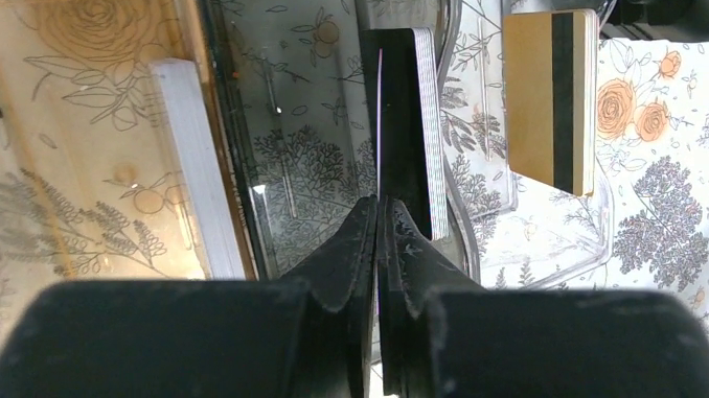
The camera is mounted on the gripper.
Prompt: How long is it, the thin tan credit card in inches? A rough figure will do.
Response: 3 inches

